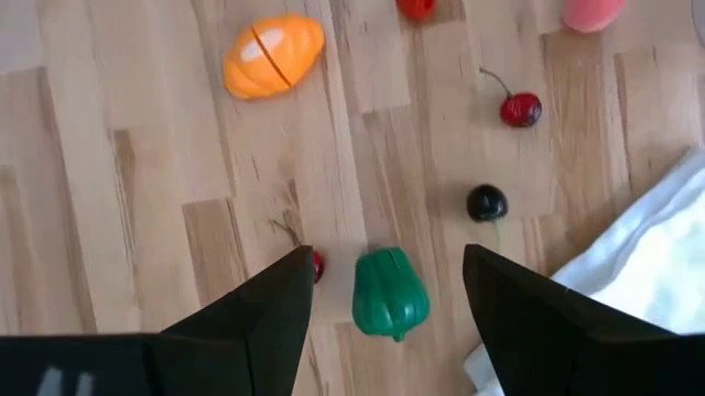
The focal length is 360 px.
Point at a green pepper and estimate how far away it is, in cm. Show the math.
Location: (391, 290)
Opposite edges: (388, 336), (396, 246)
Apparent size = √((396 − 388)² + (336 − 246)²) = 90 px
Real size ≈ 5.5 cm
Depth = focal length × real size / apparent size = 360 × 5.5 / 90 = 22.0 cm
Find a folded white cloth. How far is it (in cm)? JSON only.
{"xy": [650, 276], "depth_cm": 22.2}
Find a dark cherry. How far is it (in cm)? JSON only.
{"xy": [485, 204], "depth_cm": 22.4}
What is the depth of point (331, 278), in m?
0.257
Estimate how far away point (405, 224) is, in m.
0.249
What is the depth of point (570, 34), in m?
0.230
